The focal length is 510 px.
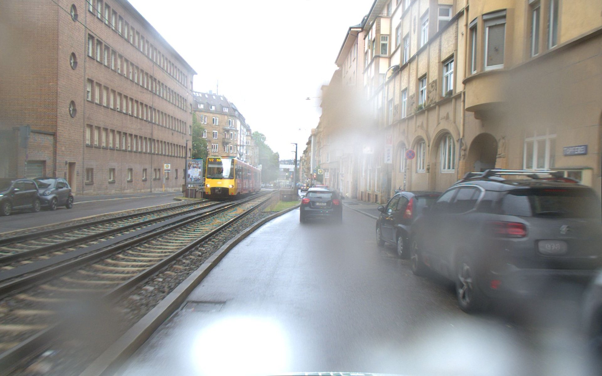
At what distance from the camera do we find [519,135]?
15.6m

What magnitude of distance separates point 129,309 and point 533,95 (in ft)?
41.9

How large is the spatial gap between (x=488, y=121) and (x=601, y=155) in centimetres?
681

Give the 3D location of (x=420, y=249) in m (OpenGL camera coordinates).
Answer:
(2.03, -1.10, -8.98)

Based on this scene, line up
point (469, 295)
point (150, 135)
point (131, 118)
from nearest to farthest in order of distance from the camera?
1. point (469, 295)
2. point (131, 118)
3. point (150, 135)

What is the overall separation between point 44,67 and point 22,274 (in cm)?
3003

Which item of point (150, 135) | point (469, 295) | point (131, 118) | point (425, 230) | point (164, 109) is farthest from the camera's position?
point (164, 109)

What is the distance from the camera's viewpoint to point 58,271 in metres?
8.31

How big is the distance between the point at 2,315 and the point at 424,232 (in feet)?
20.9

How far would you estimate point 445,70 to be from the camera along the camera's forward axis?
2384 cm

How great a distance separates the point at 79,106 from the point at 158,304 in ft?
116

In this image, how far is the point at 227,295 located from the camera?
7.08 m

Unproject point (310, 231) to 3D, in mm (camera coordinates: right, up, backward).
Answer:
(141, -1483, -16811)

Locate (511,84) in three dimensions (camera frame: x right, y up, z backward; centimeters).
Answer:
(631, 296, -1557)

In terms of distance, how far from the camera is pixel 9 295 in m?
6.72

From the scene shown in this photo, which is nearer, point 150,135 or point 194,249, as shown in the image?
point 194,249

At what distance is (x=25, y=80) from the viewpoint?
3441 cm

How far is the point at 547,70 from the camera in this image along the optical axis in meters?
13.9

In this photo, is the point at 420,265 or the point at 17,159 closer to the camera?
the point at 420,265

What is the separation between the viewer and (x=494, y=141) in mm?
18549

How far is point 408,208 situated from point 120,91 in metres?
41.6

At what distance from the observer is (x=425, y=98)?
27532mm

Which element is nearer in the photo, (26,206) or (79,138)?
(26,206)
